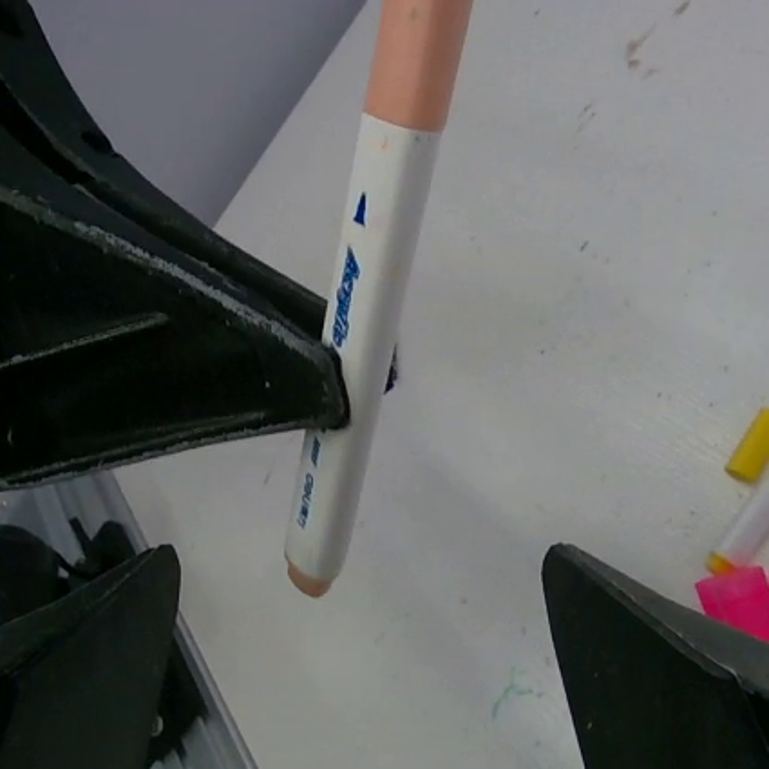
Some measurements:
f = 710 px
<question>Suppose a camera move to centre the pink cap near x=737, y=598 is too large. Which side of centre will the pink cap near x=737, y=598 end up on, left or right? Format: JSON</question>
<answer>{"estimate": "left"}</answer>
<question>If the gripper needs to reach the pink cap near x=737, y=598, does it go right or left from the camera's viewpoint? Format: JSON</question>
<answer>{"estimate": "right"}</answer>
